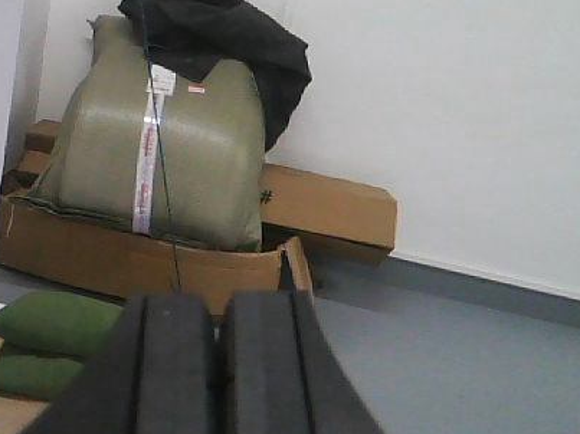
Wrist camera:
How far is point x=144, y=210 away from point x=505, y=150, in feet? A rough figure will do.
Around 4 feet.

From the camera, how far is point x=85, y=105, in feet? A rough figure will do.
Depth: 6 feet.

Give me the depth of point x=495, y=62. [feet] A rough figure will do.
8 feet, roughly.

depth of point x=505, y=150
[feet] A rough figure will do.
Roughly 8 feet.

